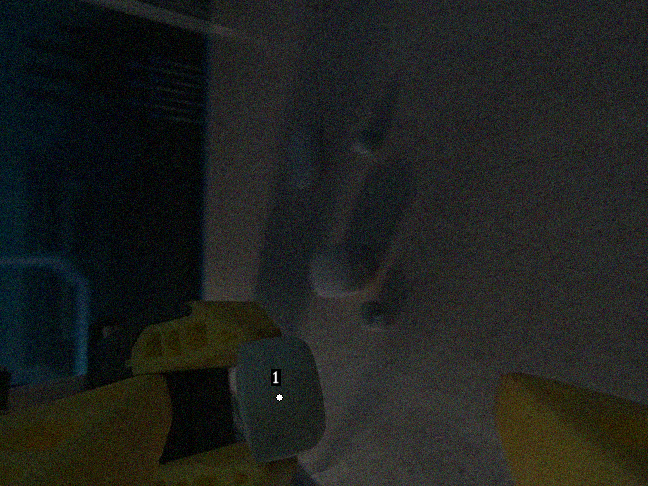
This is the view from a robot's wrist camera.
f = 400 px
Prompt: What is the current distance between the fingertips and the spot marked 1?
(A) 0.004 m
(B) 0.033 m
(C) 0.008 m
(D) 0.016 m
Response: B

